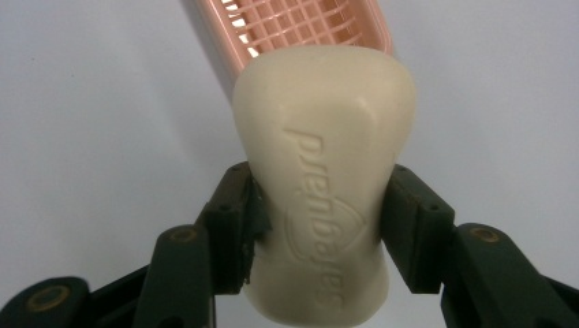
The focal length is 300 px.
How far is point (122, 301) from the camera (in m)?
0.064
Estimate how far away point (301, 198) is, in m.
0.083
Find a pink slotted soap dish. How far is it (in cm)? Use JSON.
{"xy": [301, 32], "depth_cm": 17.6}
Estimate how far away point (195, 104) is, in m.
0.174
